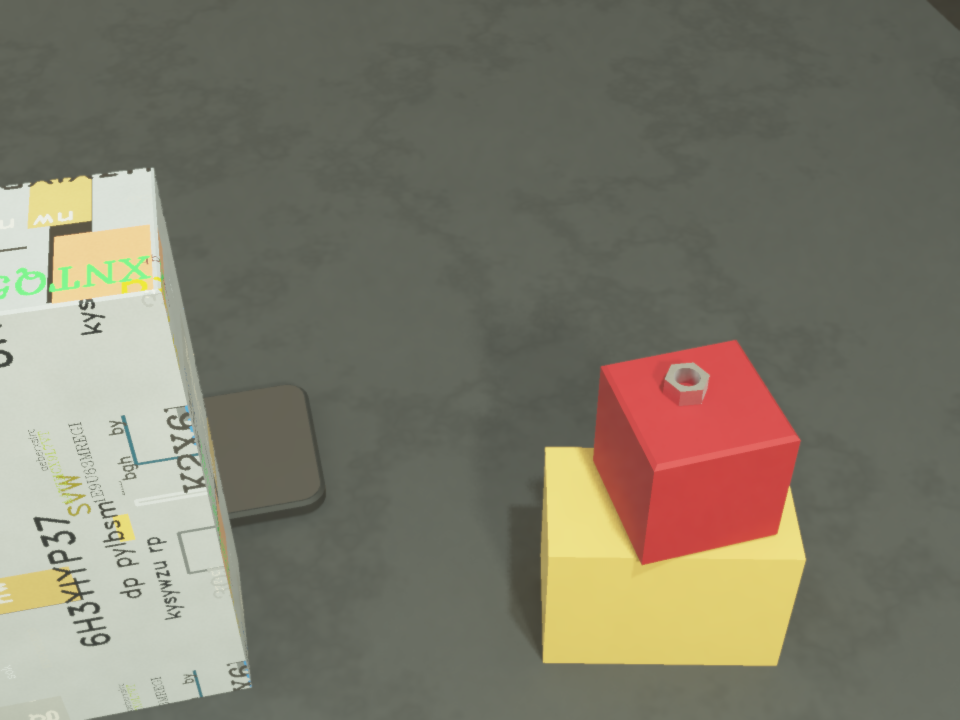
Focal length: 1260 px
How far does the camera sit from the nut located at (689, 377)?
I'd say 16.2 inches.
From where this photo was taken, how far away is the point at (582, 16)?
It's roughly 32.8 inches from the lens.
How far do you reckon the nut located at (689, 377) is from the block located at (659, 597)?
3.2 inches
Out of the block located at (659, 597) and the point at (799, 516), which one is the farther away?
The point at (799, 516) is the more distant one.
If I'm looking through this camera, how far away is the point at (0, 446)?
Roughly 14.0 inches from the viewpoint.
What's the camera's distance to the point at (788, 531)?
Estimated at 17.0 inches.
